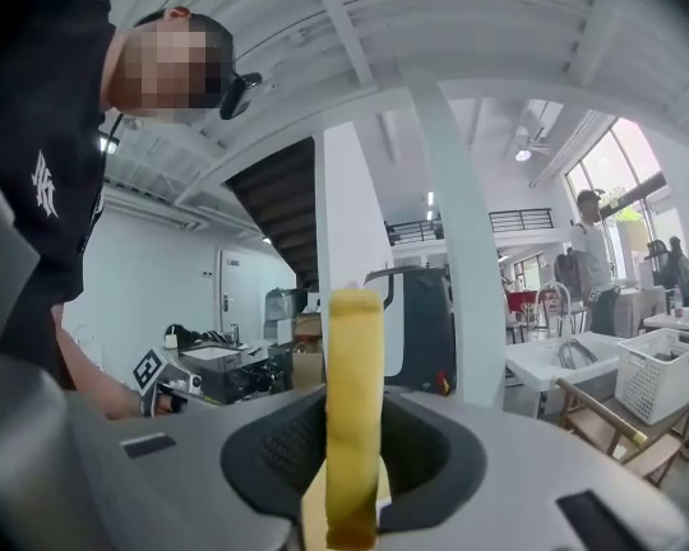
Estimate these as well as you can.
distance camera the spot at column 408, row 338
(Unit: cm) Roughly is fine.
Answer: 122 cm
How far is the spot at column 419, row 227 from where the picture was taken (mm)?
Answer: 6531 mm
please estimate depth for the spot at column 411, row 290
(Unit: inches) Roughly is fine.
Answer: 50 in
